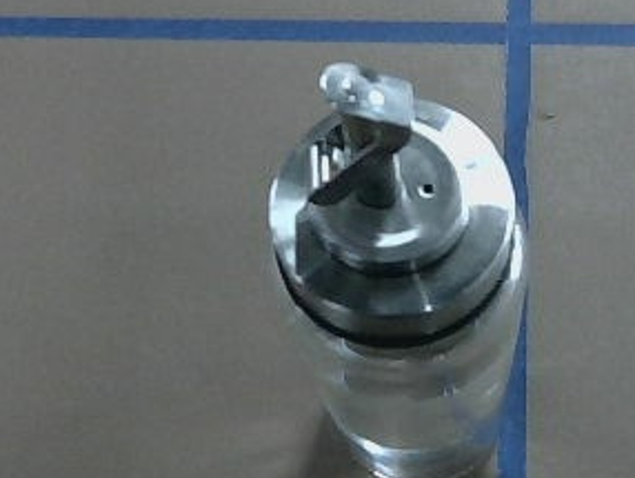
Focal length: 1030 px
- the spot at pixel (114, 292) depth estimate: 39.2 cm
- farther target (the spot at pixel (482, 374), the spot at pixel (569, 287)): the spot at pixel (569, 287)
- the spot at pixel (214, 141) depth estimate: 41.1 cm
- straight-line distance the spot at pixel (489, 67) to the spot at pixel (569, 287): 9.7 cm
